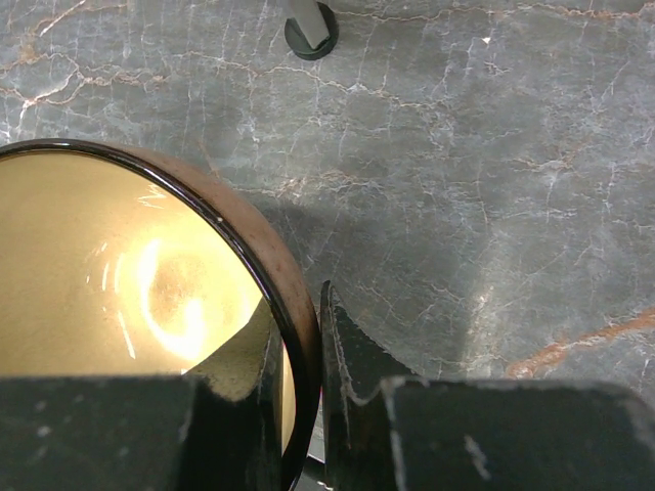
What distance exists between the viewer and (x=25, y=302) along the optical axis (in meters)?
0.153

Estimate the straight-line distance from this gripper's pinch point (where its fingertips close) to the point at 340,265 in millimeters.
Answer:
47

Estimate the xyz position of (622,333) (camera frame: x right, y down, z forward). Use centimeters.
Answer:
(11.0, 3.3, 16.8)

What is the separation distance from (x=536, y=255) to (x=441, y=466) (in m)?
0.162

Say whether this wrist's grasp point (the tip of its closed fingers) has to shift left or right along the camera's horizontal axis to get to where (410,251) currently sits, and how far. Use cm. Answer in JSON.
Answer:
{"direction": "right", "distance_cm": 4.3}

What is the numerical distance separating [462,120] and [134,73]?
162 millimetres

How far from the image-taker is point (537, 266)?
175 millimetres

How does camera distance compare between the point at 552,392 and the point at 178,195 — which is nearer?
the point at 552,392

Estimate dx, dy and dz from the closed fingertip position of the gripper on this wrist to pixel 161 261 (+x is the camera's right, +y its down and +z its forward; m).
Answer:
(-0.057, -0.011, 0.020)

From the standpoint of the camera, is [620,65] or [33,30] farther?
[33,30]

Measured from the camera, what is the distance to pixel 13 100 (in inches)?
9.41

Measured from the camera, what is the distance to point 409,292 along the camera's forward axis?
0.187 m

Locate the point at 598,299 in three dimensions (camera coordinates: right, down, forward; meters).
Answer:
(0.102, 0.020, 0.170)

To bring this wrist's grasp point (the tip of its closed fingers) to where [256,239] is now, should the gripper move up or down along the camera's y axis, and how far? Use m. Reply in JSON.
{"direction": "up", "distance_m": 0.019}

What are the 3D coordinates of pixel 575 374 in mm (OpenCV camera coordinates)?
(95, 50, 172)

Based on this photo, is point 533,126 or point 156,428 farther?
point 533,126

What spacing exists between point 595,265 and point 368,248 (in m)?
0.086

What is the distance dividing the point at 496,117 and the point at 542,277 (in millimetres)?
66

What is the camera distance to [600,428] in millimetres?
33

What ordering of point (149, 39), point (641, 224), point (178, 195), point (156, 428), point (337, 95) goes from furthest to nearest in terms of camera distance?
point (149, 39) → point (337, 95) → point (641, 224) → point (178, 195) → point (156, 428)

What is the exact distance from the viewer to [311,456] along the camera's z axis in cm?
19.7

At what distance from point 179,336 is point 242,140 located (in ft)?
0.304

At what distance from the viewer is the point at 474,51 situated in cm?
18.1

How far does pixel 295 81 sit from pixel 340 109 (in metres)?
0.025

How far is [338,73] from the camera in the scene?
0.195 m

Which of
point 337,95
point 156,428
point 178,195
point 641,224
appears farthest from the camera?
point 337,95

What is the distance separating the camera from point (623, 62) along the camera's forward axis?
169 mm
